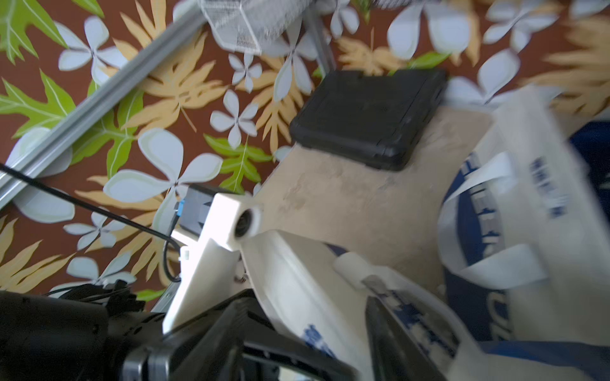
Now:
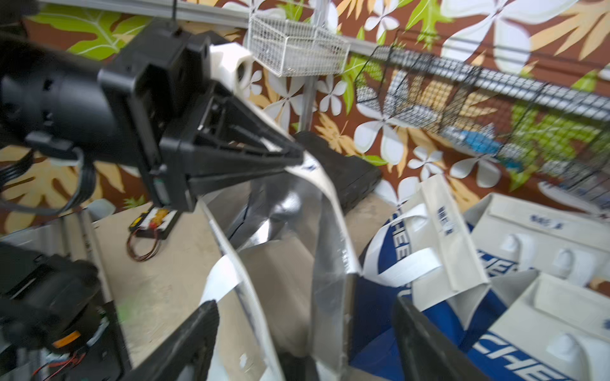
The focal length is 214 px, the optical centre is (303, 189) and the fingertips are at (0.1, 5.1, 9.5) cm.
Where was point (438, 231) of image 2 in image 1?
[536, 207]
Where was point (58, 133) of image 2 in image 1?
out of view
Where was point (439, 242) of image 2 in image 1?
[540, 229]
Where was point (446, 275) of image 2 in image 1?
[556, 294]
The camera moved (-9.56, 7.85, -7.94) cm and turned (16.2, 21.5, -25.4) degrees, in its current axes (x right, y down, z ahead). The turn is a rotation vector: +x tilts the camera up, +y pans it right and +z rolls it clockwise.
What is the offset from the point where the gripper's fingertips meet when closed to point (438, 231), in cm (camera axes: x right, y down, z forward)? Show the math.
Match in image 1: (536, 207)
Lens distortion: small
Without the rotation = (536, 207) rotated by (-16.2, -21.5, 25.4) degrees = (388, 327)
Disparity in y = 327 - 231 = 96 px
Pixels from centre = 327 - 189 = 138 px
Depth = (focal length * move down - pixels from centre * move ahead) / disparity = (214 * 7.85 - 138 * (-7.94)) / 96 = (1679.9 - (-1095.72)) / 96 = 2775.62 / 96 = 28.9 cm
Right of the camera ~ 18.2 cm
Down from the camera ~ 5.3 cm
Offset = (right, down, depth) - fingertips = (18.2, 5.3, 28.9) - (0.1, 5.1, 9.5) = (18.1, 0.2, 19.4) cm
Would the fingertips close on that exact spot? no
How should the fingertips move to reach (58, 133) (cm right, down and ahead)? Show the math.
Match in image 1: out of view, so can't triangulate
Estimated depth ~ 11.1 cm
Right of the camera = (x - centre x) * depth / focal length = (58 - 303) * 11.1 / 214 = -12.7 cm
Down from the camera = (y - centre y) * depth / focal length = (133 - 189) * 11.1 / 214 = -2.9 cm
Offset = (right, down, depth) - fingertips = (-12.7, -2.9, 11.1) - (0.1, 5.1, 9.5) = (-12.8, -8.0, 1.6) cm
Would the fingertips close on that exact spot? no
